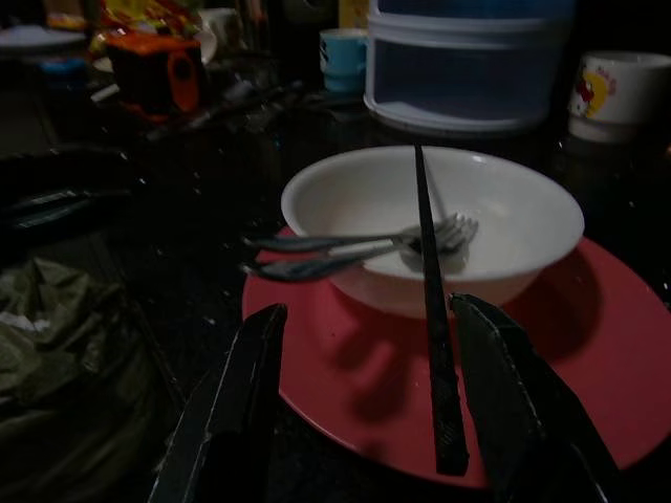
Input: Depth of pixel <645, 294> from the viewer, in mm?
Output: ~211 mm
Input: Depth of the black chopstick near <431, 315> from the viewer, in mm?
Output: ~124 mm
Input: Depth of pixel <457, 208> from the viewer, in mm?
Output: ~272 mm
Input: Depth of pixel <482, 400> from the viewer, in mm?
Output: ~87 mm
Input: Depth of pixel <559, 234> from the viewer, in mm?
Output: ~201 mm
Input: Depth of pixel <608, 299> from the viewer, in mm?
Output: ~216 mm
